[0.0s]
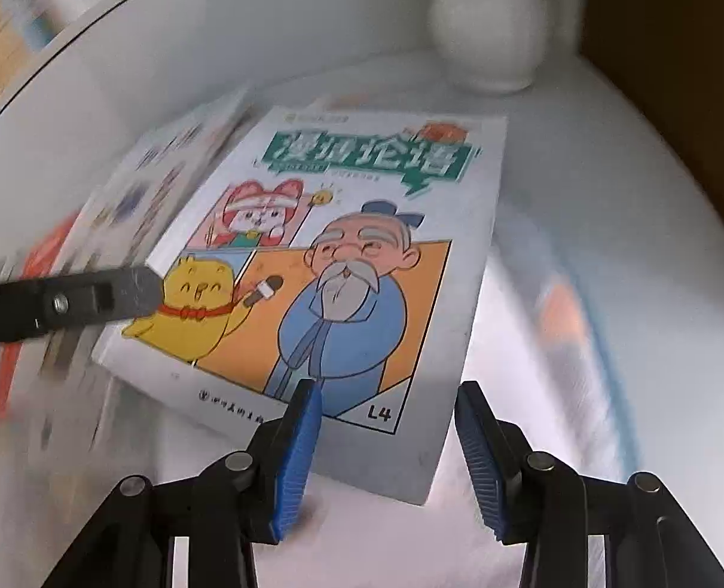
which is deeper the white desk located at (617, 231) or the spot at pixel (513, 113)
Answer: spot at pixel (513, 113)
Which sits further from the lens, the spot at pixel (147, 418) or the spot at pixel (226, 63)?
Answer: spot at pixel (226, 63)
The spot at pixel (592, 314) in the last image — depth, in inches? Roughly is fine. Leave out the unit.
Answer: 6
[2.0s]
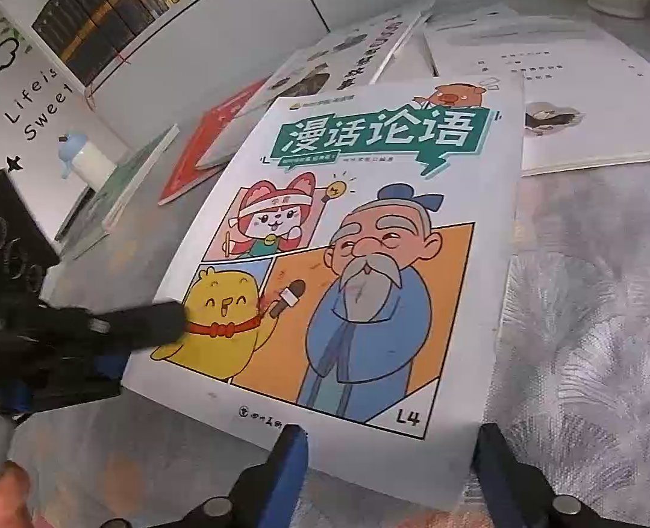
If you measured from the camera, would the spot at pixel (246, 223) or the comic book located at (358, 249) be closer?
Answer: comic book located at (358, 249)
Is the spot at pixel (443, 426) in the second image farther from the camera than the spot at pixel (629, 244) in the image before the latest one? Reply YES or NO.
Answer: NO
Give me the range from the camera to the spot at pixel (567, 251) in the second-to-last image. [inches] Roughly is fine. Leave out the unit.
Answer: 7
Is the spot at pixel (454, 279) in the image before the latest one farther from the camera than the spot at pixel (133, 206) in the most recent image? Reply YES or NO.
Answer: NO
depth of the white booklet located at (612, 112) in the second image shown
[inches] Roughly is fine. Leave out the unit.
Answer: 6
